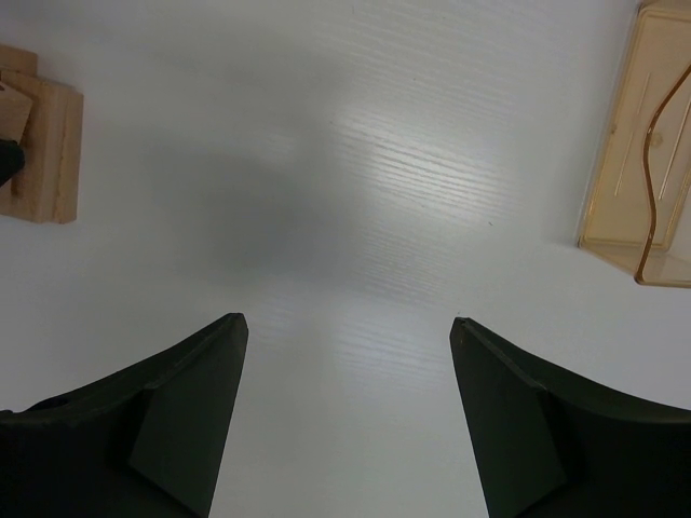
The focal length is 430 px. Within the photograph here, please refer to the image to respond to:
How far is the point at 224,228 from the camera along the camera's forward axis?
26.6cm

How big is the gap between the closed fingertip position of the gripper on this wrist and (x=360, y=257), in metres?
0.134

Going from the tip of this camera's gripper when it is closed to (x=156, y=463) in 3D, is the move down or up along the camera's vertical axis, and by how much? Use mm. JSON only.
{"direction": "down", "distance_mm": 17}

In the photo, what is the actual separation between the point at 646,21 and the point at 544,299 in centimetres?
18.2

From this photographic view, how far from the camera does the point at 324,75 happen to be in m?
0.245

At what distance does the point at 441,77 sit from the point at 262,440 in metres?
0.278

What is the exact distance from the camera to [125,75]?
9.31 inches

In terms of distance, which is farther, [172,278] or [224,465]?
[224,465]

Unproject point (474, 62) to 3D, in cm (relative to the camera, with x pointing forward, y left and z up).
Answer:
(25.0, -7.2, 12.0)

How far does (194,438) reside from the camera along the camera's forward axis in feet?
0.334

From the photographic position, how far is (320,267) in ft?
0.916

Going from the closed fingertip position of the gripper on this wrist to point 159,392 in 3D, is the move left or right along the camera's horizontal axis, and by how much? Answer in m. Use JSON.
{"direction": "left", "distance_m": 0.035}

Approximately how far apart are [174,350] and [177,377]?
0.018m

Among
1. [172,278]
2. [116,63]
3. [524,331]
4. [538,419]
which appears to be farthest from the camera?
[524,331]

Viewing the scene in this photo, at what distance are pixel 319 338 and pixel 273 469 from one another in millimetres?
117

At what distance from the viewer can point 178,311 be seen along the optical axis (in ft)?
0.919

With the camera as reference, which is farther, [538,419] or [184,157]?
[184,157]

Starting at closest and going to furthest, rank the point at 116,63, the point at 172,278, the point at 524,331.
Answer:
the point at 116,63
the point at 172,278
the point at 524,331

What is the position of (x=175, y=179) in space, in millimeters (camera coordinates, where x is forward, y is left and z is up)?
(255, 107, 51)

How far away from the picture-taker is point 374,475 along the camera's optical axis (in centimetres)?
33.4

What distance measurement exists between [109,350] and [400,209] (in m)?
0.215

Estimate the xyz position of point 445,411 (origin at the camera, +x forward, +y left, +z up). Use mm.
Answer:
(321, -70, -112)

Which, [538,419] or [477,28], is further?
[477,28]

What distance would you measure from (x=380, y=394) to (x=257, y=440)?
0.098 m

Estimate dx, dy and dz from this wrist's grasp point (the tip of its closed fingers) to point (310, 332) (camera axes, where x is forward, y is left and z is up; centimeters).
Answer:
(14.4, 2.7, -2.6)

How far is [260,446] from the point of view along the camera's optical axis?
31.6 cm

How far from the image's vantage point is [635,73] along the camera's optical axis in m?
0.260
